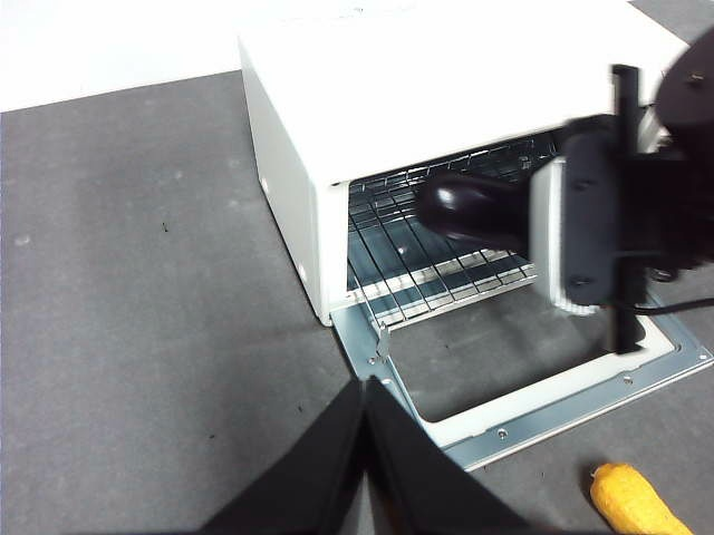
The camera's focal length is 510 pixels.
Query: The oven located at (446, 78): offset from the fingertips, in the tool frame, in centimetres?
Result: You'd move 6.0 centimetres to the right, 7.1 centimetres up and 30.3 centimetres forward.
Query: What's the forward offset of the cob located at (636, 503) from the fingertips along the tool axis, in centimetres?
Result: 17.7 centimetres in the pointing direction.
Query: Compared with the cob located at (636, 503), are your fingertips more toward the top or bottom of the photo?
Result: The fingertips are nearer the top of the photo than the cob located at (636, 503).
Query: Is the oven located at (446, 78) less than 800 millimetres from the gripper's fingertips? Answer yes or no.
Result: Yes.
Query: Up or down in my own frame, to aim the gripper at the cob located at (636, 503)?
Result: In gripper coordinates, the vertical direction toward the cob located at (636, 503) is down.
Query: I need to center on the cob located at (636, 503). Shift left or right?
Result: The cob located at (636, 503)? right.
